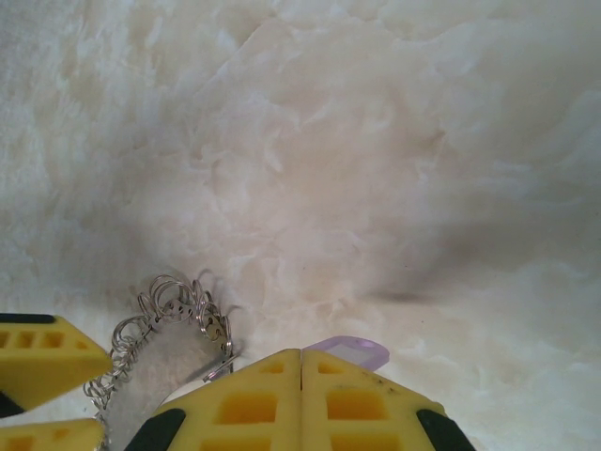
Input: What's the straight distance from the surface at <440, 209> over to the key at <354, 349>? Use mm. A rough figure will do.
Output: 74 millimeters
Input: Could you check which is nearer to the camera, the surface at <446, 116> or the surface at <131, 413>?
Output: the surface at <446, 116>
Input: Would the surface at <99, 221> be farther from the viewpoint than the key at <354, 349>? Answer yes or no.
Output: yes
